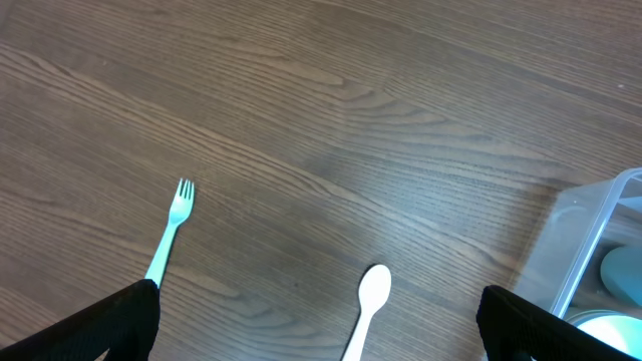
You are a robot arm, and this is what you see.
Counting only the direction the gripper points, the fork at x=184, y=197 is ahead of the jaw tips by 27cm.
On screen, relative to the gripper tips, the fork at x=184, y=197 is higher.
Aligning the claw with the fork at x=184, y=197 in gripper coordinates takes 17cm left and 12cm down.
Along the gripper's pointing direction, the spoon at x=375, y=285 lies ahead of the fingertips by 20cm.
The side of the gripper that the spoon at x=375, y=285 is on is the right.
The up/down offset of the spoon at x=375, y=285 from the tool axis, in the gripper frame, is 19cm down.
